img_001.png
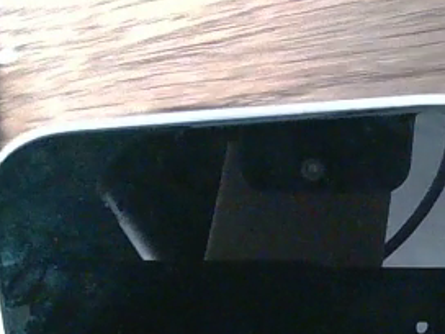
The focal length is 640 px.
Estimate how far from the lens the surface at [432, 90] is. 144 mm.
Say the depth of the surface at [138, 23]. 195 mm.
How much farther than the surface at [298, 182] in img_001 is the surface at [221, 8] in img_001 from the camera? 101 mm.
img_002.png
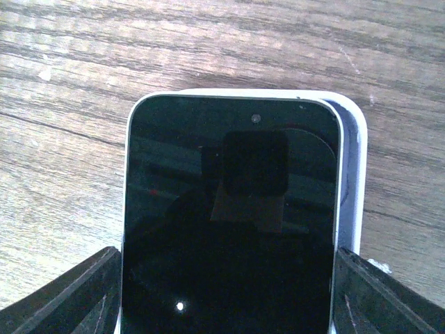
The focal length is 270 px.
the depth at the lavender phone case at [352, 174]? 100 mm.
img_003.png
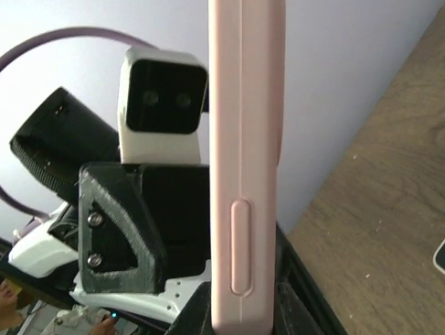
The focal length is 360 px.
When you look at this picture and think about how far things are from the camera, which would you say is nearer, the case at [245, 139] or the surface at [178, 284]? The case at [245, 139].
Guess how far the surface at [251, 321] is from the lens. 68 mm.
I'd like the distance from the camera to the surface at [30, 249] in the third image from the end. 83 mm.
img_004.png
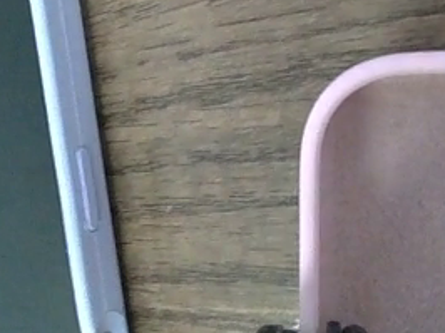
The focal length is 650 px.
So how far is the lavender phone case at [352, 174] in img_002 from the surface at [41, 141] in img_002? 131 mm.
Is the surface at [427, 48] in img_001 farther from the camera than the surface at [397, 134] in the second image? Yes.
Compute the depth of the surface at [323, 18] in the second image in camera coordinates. 101 mm.
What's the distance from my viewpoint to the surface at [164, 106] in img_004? 137 mm.
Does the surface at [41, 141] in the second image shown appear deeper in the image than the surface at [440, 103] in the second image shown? Yes.
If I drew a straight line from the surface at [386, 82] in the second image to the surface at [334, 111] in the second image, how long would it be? 31 mm.
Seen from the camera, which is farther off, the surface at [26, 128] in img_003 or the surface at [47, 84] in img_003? The surface at [47, 84] in img_003.
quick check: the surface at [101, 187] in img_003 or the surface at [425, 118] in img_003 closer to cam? The surface at [101, 187] in img_003.
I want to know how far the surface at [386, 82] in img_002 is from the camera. 99 mm.
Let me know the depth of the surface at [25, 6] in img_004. 138 mm.
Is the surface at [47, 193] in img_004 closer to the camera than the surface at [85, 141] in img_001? No.
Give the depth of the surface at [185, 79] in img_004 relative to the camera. 133 mm.
